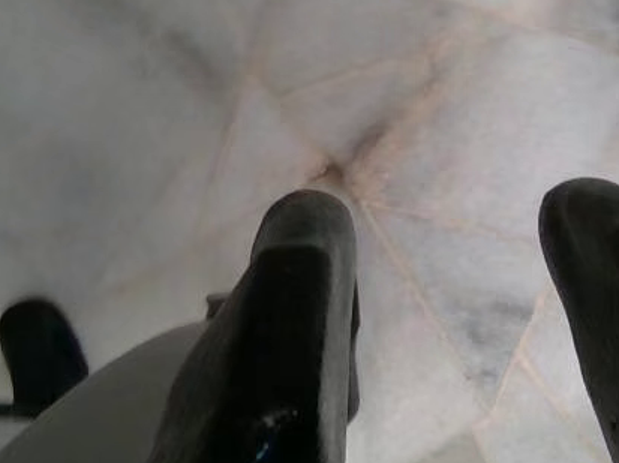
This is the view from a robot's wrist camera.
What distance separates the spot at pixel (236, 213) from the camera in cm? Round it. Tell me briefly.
Its depth is about 65 centimetres.
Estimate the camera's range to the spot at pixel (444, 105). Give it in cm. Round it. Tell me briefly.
It's about 64 centimetres away.
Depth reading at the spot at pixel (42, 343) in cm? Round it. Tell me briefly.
Its depth is about 65 centimetres.
